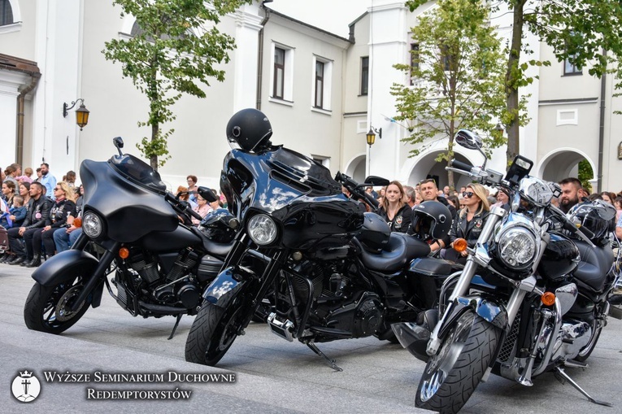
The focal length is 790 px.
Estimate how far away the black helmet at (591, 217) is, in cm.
544.1
